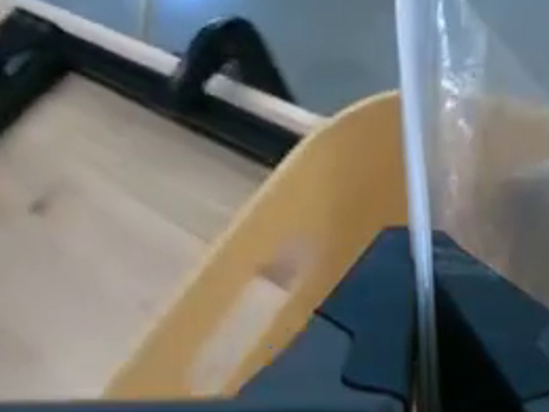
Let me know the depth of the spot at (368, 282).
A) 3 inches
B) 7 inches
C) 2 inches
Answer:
A
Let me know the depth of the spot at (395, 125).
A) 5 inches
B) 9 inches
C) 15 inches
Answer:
B
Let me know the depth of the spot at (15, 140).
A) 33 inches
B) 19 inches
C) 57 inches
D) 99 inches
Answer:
B
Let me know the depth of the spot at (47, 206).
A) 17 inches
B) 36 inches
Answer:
A
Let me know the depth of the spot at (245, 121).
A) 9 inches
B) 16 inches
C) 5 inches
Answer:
B
